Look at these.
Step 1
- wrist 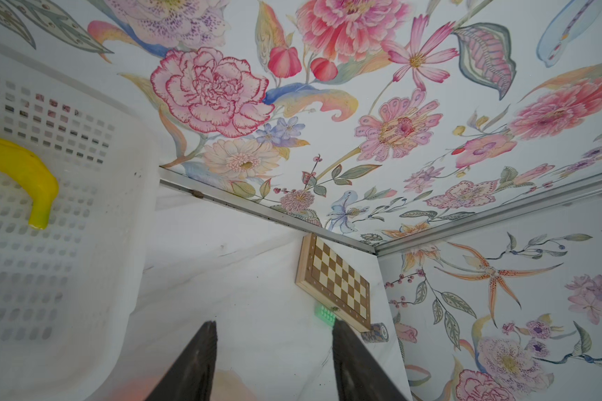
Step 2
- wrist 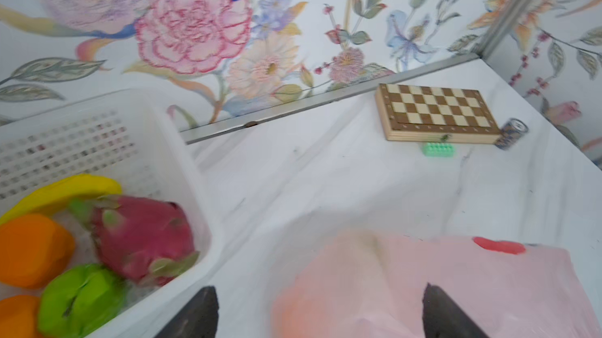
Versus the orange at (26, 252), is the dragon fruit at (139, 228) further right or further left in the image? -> Right
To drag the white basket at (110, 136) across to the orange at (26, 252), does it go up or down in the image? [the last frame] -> Down
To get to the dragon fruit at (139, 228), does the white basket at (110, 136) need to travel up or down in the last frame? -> Down
